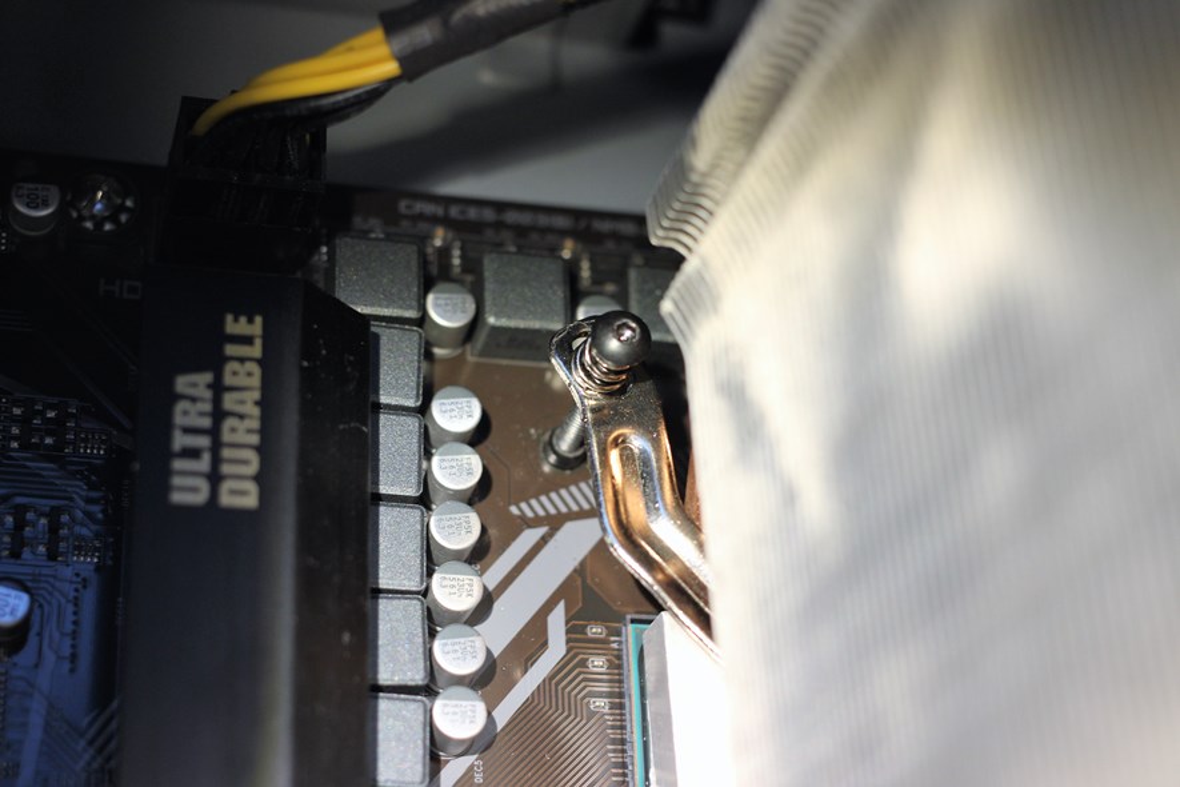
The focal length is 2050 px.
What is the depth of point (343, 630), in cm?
22.0
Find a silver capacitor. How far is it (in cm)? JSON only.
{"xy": [456, 719], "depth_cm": 23.3}
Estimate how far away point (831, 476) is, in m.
0.20
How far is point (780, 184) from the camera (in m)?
0.21
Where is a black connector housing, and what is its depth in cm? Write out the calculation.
Position in the image: (243, 194)
Opposite edges: (164, 214), (324, 172)
Apparent span = √((324 − 164)² + (214 − 172)²) = 165 px
True span ≈ 1.9 cm
Depth = focal length × true span ÷ apparent span = 2050 × 1.9 ÷ 165 = 23.6 cm
